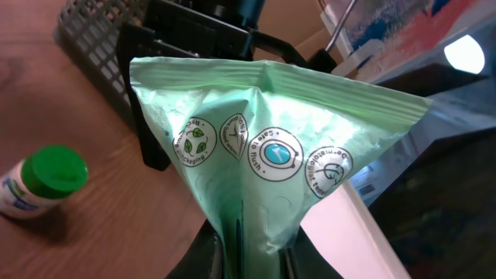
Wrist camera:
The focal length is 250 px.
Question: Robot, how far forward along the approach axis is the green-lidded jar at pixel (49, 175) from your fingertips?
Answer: ~17.6 centimeters.

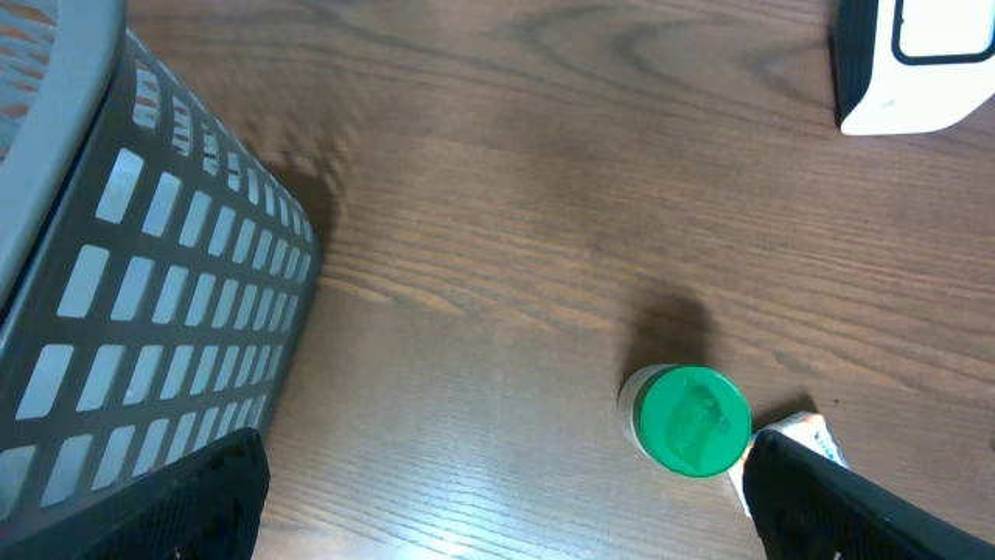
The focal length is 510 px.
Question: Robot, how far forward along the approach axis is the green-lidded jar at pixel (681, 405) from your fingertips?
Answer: ~16.8 centimeters.

